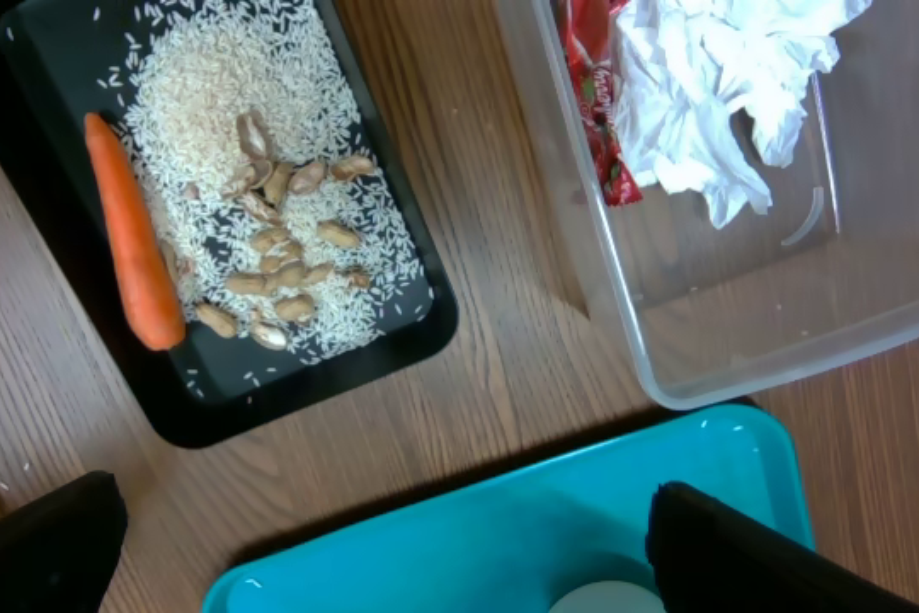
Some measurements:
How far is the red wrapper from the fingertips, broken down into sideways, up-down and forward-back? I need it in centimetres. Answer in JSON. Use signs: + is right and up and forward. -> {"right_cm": 9.9, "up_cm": 7.3, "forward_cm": 23.3}
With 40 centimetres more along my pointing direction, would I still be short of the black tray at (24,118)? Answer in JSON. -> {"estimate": false}
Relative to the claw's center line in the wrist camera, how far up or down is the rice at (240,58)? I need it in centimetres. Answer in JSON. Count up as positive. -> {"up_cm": 6.3}
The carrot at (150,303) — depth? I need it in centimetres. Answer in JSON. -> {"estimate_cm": 30.9}
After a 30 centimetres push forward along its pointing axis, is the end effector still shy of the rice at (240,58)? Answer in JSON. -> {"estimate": false}
